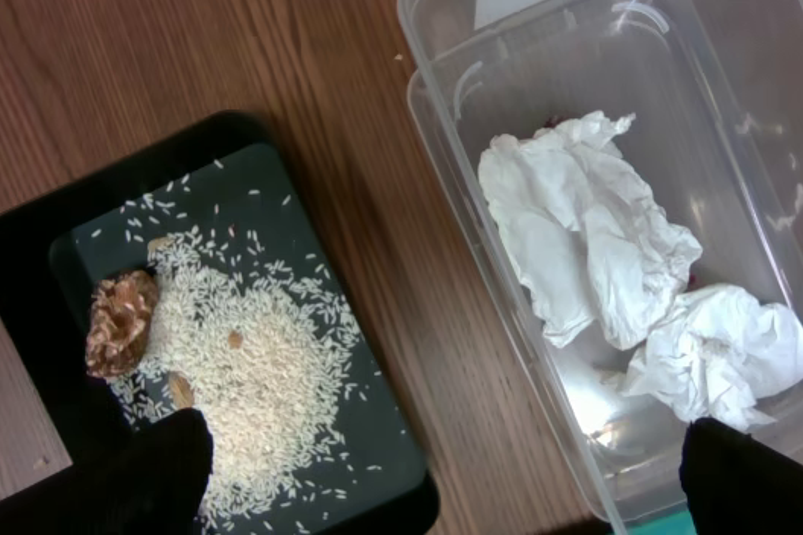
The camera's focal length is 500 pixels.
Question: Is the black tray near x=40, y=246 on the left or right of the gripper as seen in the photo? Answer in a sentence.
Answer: Horizontally, the black tray is offset from the gripper to the left.

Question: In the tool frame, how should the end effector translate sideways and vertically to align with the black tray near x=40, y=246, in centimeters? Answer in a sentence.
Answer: To line the gripper up with the black tray near x=40, y=246 in its own frame, it should move 26.0 centimeters left and 5.5 centimeters down.

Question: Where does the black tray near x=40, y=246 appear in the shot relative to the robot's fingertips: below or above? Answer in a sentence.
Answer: The black tray near x=40, y=246 appears above the robot's fingertips in the shot.

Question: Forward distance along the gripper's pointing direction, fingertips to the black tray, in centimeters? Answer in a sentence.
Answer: Ignoring sideways offset, the black tray is ahead of the fingertips along the approach axis by 21.1 centimeters.

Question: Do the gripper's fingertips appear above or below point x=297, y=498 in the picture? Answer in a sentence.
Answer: The gripper's fingertips appear above point x=297, y=498 in the picture.

